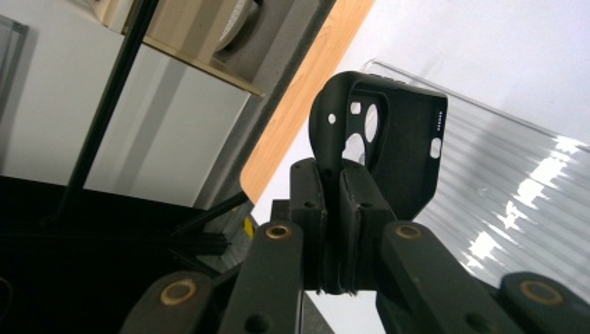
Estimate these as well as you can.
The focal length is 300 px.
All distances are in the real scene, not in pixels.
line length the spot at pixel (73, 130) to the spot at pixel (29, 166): 8 inches.
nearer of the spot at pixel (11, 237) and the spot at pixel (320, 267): The spot at pixel (320, 267).
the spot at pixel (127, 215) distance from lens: 47 inches.
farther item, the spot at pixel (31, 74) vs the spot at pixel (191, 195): The spot at pixel (191, 195).
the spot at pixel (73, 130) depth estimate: 46 inches.
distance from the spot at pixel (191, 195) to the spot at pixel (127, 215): 19 inches.
